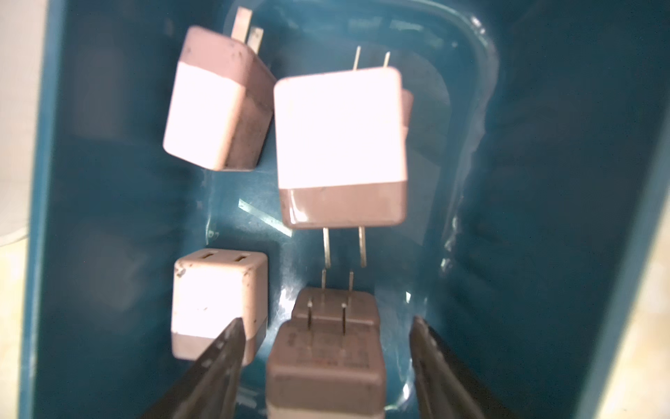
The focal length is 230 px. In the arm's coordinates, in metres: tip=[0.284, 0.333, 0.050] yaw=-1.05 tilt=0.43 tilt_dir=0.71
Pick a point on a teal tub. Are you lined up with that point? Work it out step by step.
Teal tub: pixel (544, 181)
Where the gripper would land: (331, 339)
Error right in the picture ~ 0.073 m
Error up in the picture ~ 0.059 m
Picture right, in the arm's axes = (cos(yaw), sin(yaw)) = (cos(-1.05), sin(-1.05)) = (0.498, -0.867)
Picture up, in the arm's axes = (-sin(yaw), cos(yaw)) = (0.867, 0.498)
Move = error right * picture right + error up * picture up = 0.073 * (0.498, -0.867) + 0.059 * (0.867, 0.498) = (0.088, -0.034) m
Target = tip + move = (0.284, 0.333) + (0.088, -0.034) = (0.372, 0.299) m
Length of the move = sqrt(0.088**2 + (-0.034)**2) = 0.094 m
Lined up (within 0.02 m)? 0.094 >= 0.02, so no
